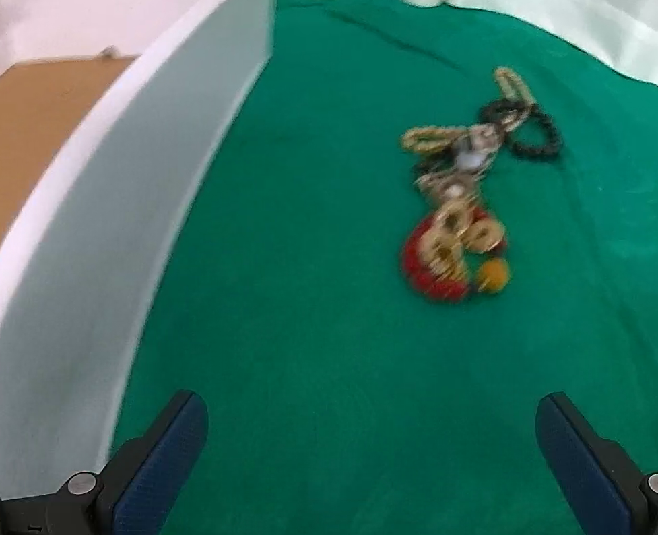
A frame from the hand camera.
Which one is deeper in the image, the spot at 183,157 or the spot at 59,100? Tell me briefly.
Farther: the spot at 59,100

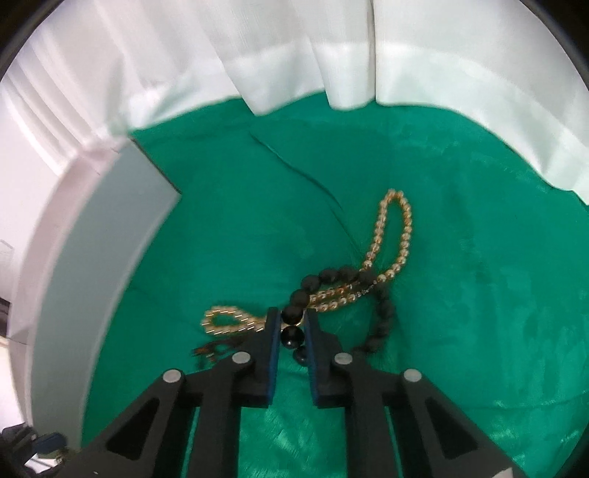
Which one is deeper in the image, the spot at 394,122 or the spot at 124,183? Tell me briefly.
Farther: the spot at 394,122

